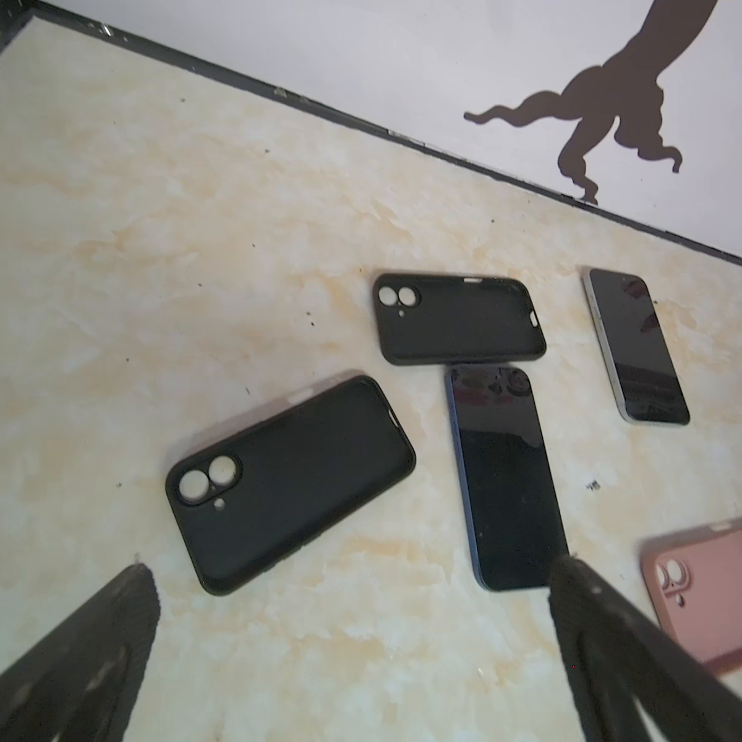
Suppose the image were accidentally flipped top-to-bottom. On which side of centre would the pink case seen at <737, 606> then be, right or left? right
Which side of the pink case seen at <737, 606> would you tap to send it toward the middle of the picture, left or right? right
